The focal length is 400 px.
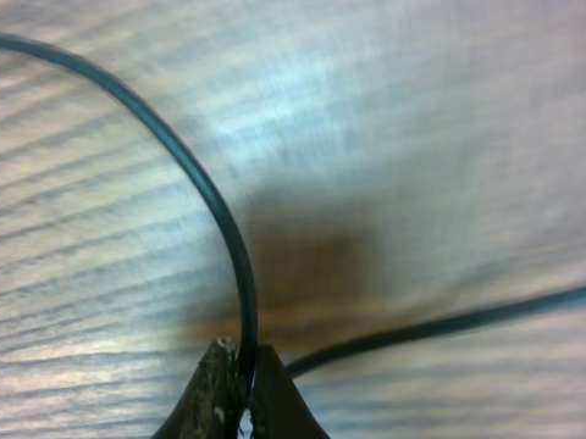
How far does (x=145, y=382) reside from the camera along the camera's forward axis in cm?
11.5

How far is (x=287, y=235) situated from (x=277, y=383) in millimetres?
50

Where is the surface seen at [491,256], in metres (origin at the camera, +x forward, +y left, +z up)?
(0.115, -0.054, -0.010)

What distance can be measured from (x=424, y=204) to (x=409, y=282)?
0.022 m

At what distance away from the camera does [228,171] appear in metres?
0.114

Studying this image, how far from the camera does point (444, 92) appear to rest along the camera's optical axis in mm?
114

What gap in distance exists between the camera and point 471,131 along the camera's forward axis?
11.4 centimetres

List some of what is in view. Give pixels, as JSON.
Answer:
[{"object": "thin black cable", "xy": [197, 183]}]

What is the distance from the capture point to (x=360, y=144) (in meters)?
0.114

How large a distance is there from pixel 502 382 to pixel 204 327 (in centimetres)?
8.5

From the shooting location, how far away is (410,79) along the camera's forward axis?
114 mm

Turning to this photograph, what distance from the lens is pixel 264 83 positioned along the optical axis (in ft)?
0.373

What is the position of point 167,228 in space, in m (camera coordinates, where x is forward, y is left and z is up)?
(0.114, 0.037, -0.003)

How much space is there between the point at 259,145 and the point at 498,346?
0.087m

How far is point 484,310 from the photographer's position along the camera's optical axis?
11.5 cm
